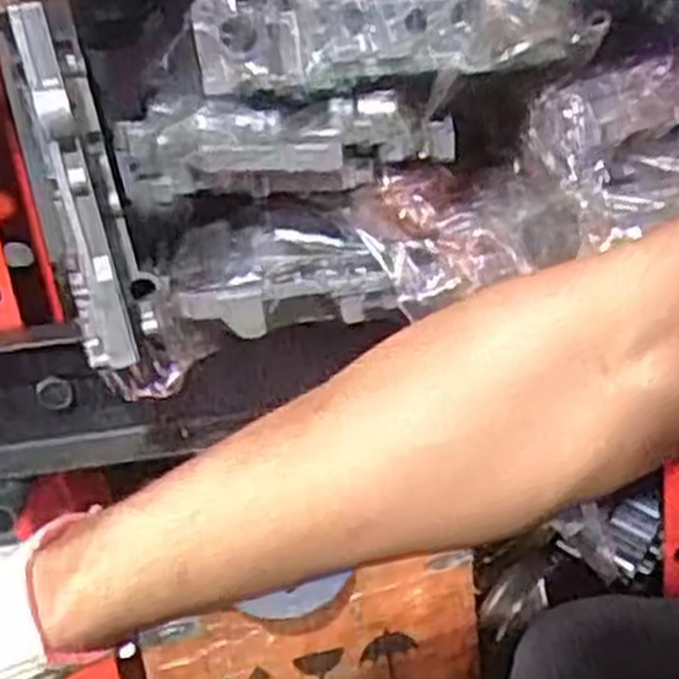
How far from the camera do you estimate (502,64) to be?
1.909ft

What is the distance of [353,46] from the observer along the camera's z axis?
568mm

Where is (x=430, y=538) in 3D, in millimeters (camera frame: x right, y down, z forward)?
(34, 75, 367)

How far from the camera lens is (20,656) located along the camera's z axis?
360 mm

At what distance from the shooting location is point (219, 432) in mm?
742

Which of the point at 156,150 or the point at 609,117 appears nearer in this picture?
the point at 156,150

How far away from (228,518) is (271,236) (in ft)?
0.874

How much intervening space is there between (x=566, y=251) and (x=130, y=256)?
0.893 ft

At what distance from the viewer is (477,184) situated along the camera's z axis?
2.201 ft

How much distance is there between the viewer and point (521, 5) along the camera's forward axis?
1.902ft

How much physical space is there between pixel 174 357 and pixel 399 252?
170 mm

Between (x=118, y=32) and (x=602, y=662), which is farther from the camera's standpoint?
(x=118, y=32)

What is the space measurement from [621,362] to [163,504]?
178 mm

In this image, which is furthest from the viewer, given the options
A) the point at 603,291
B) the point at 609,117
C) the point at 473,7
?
the point at 609,117

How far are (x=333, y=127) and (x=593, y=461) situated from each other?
28.1 centimetres

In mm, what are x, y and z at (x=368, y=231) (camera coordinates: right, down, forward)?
(18, -63, 571)

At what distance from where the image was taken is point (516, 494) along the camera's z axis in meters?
0.361

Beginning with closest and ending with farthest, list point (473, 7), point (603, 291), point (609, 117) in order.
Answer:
point (603, 291)
point (473, 7)
point (609, 117)

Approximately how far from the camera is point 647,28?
2.021ft

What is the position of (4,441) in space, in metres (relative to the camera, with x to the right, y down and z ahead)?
(-0.249, 0.076, 0.761)

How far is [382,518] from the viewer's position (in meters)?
0.363

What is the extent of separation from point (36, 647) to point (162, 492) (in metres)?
0.068

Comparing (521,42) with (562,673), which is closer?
(562,673)
